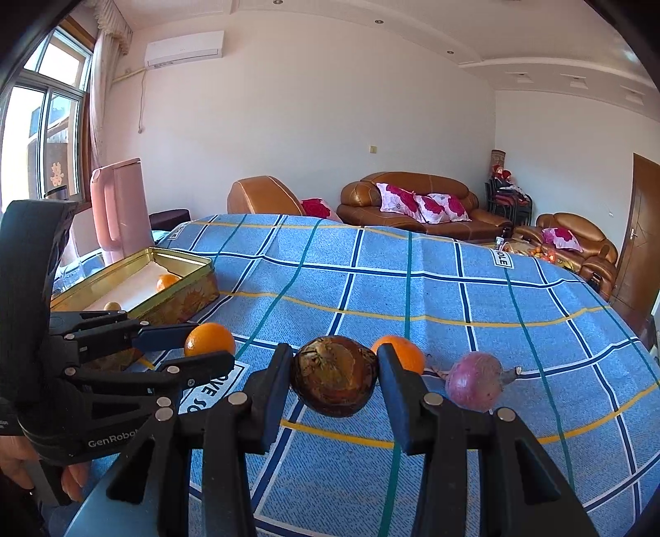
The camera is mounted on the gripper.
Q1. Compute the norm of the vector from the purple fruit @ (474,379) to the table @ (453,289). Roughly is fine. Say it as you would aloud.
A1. Eighteen centimetres

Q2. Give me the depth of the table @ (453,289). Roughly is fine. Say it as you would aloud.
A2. Thirty-one centimetres

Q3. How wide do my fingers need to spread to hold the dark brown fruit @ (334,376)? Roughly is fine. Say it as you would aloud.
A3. Four centimetres

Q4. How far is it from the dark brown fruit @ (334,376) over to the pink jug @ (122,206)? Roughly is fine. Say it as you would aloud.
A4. Fifty-three centimetres

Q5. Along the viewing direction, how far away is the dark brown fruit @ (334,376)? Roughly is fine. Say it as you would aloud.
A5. Ten centimetres

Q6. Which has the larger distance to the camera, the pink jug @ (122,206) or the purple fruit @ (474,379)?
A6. The pink jug

